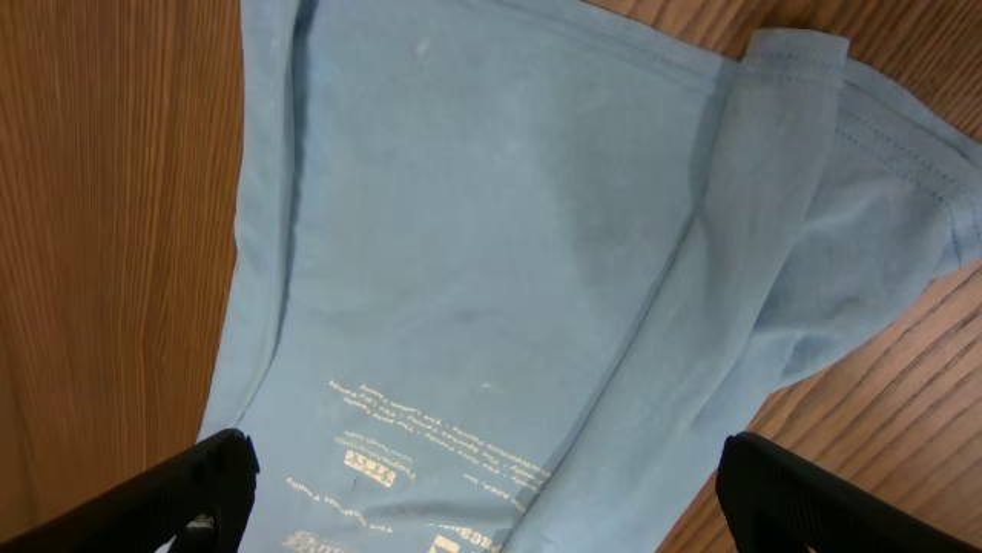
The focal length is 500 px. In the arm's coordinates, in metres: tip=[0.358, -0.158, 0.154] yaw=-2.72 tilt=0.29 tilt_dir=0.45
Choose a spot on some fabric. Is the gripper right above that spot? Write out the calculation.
Fabric: at (588, 223)
Where the gripper would land: (588, 208)
Offset right in the picture: about 0.001 m
Offset up in the picture: about -0.007 m
Picture right, in the arm's axes = (cos(yaw), sin(yaw)) = (cos(-2.72), sin(-2.72)) = (-0.912, -0.409)
Picture up, in the arm's axes = (-sin(yaw), cos(yaw)) = (0.409, -0.912)
Move = offset right * picture right + offset up * picture up = 0.001 * (-0.912, -0.409) + (-0.007) * (0.409, -0.912) = (-0.004, 0.006) m
Goal = tip + move = (0.358, -0.158) + (-0.004, 0.006) = (0.354, -0.152) m
Length of the move = sqrt((-0.004)^2 + 0.006^2) = 0.007 m
Lined up (within 0.02 m)? 0.007 < 0.02, so yes
